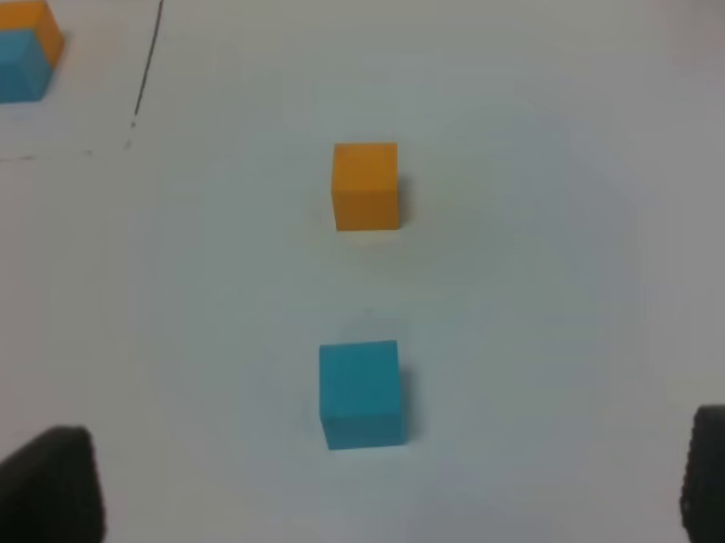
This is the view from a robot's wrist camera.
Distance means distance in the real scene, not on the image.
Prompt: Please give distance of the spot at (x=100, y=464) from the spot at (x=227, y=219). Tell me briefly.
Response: About 160 millimetres apart.

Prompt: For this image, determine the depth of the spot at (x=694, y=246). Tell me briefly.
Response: Maybe 407 millimetres.

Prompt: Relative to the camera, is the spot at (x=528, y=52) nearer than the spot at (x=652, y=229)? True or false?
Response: false

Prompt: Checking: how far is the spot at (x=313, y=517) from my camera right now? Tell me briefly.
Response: 324 millimetres or so.

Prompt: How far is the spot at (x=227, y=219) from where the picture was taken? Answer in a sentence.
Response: That's 439 millimetres.

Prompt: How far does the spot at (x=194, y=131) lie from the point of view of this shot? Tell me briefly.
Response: 490 millimetres.

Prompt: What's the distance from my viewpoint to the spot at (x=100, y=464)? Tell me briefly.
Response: Maybe 346 millimetres.

